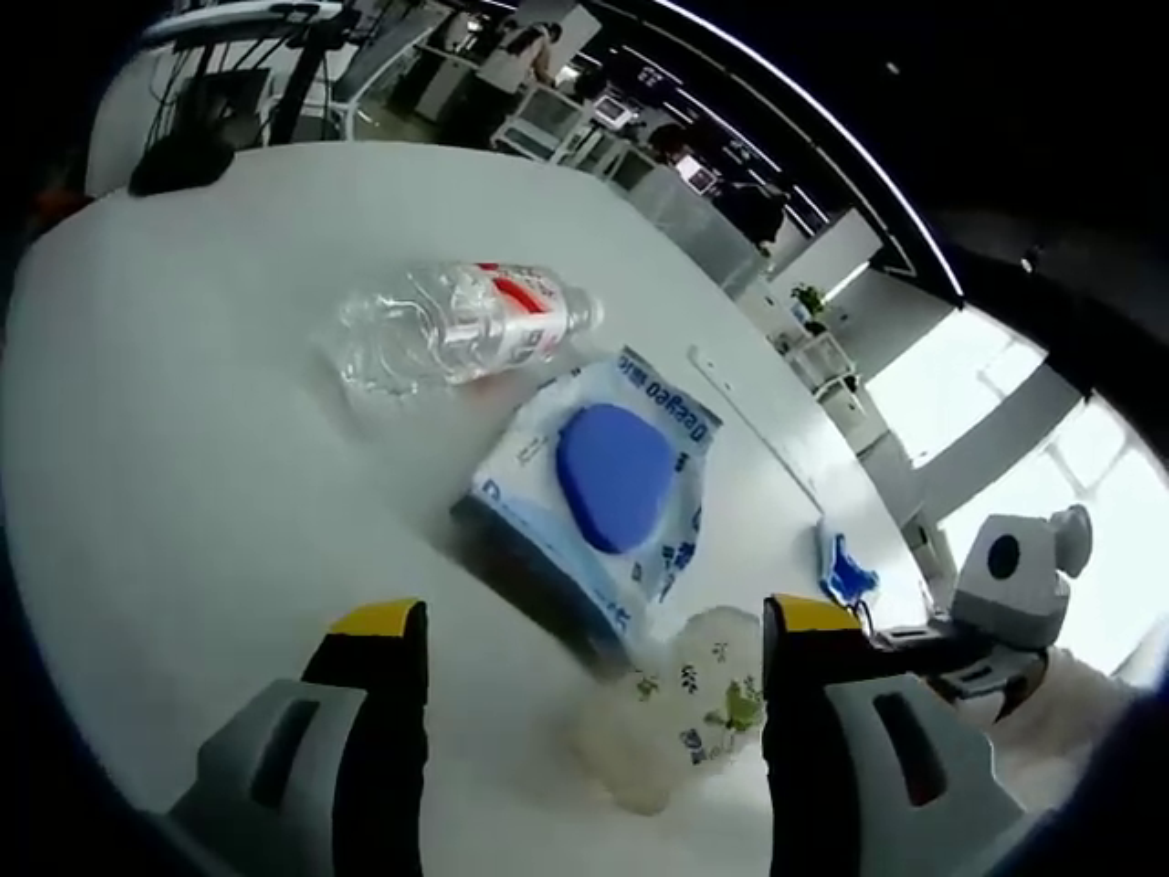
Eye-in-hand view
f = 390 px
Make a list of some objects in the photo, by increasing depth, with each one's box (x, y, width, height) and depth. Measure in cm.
clear plastic bottle: [332, 263, 269, 132]; 14.4 cm
blue wet wipes package: [455, 349, 266, 301]; 20.0 cm
blue plastic object: [555, 404, 121, 150]; 21.6 cm
blue plastic object: [816, 523, 63, 84]; 36.9 cm
green potted plant: [791, 283, 35, 37]; 307.3 cm

